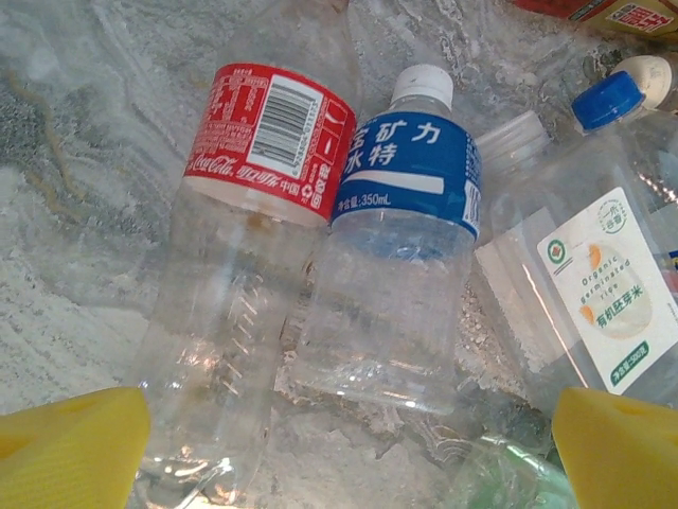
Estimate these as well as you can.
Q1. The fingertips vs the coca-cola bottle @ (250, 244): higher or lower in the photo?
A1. The fingertips are lower in the photo.

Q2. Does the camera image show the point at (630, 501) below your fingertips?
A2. Yes.

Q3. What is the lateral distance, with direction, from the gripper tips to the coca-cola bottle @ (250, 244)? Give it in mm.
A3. Looks like 49mm to the left.

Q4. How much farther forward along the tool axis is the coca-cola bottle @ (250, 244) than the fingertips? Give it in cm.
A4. 11.9cm from the fingertips.

